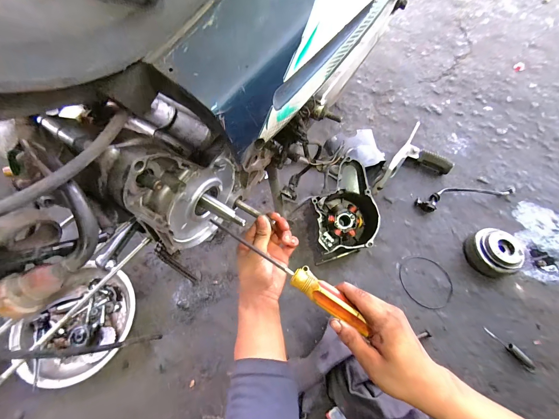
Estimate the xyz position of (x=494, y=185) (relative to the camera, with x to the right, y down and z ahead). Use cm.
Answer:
(59.9, -6.7, 70.1)

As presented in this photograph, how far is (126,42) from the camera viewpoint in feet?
0.52

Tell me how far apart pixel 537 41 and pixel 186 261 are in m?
1.55

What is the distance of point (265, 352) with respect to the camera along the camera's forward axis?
32.8 cm

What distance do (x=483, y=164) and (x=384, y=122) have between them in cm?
31.1

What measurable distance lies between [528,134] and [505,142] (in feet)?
0.35

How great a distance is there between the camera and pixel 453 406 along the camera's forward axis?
25.8cm

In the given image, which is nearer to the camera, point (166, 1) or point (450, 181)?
point (166, 1)

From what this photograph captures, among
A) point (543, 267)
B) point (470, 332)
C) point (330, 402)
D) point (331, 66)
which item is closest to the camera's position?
point (331, 66)

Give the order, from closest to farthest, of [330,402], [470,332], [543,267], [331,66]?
[331,66] < [330,402] < [470,332] < [543,267]

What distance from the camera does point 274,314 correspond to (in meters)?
0.36

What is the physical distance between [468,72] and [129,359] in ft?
4.27

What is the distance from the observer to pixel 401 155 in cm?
65.6

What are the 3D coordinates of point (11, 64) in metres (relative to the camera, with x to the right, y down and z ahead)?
(-0.127, -0.069, 0.125)

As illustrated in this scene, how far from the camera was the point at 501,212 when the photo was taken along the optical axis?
2.186 ft

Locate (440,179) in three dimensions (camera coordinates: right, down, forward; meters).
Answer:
(0.452, -0.085, 0.707)

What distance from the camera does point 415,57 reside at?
0.95m

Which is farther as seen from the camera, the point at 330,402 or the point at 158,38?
the point at 330,402

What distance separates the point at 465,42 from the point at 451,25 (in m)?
0.11

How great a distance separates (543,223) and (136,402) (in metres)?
1.01

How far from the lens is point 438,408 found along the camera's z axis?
0.26 meters

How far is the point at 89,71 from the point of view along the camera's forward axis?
0.15 metres

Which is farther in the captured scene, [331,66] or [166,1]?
[331,66]
